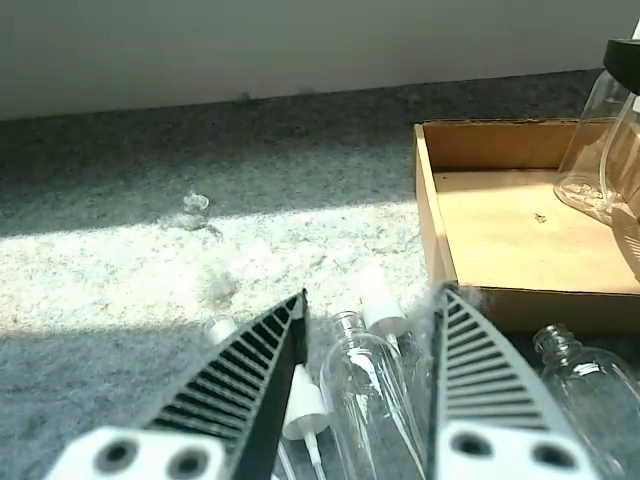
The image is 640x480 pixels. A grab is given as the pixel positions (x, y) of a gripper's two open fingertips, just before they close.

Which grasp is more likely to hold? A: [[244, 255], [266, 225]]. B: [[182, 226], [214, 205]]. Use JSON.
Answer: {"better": "B", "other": "misses"}

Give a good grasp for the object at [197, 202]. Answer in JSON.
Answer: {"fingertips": [[188, 229], [212, 202]]}

